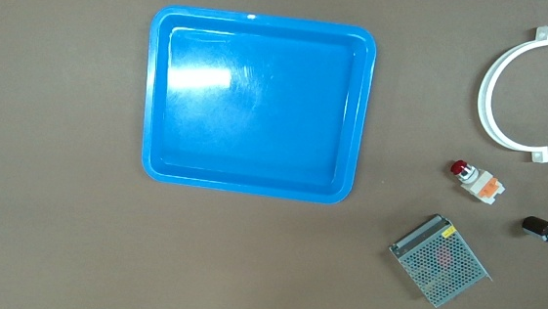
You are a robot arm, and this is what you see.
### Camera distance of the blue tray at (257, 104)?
59.7 centimeters

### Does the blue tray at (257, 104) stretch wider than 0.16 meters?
yes

